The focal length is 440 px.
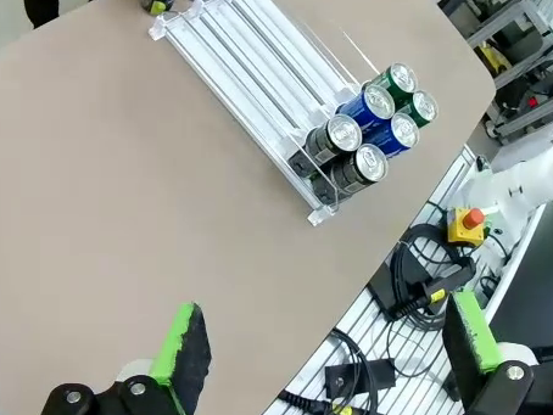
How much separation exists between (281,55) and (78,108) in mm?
339

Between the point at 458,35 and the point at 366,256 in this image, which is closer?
the point at 366,256

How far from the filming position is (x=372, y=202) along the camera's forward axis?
0.71 meters

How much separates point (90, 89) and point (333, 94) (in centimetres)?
39.2

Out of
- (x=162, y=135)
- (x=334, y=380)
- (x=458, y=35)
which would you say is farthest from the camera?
(x=458, y=35)

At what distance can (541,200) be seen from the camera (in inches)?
33.93

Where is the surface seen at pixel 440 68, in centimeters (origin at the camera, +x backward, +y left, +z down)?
(-90.2, -36.5, -30.7)

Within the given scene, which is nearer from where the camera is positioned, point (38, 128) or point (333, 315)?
point (38, 128)

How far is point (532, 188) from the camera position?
85.7cm

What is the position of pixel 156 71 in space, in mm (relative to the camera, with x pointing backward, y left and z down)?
(-592, 172, -192)

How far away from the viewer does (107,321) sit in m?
0.48

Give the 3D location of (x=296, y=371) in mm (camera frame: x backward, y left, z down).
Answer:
(-571, -26, 223)

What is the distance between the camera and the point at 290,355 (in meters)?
0.57

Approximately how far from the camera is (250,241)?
0.59m

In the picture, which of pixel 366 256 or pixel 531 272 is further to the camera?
pixel 531 272

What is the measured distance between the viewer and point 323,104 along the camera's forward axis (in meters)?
0.71

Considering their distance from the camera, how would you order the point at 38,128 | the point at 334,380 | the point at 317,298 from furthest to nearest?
the point at 334,380 > the point at 317,298 > the point at 38,128

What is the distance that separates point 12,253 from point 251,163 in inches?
13.52

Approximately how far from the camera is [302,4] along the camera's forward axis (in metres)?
0.76

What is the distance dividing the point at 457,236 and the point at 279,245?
497mm

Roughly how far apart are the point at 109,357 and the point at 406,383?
1.963 ft

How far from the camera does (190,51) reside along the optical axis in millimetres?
618

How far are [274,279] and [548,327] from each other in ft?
2.68
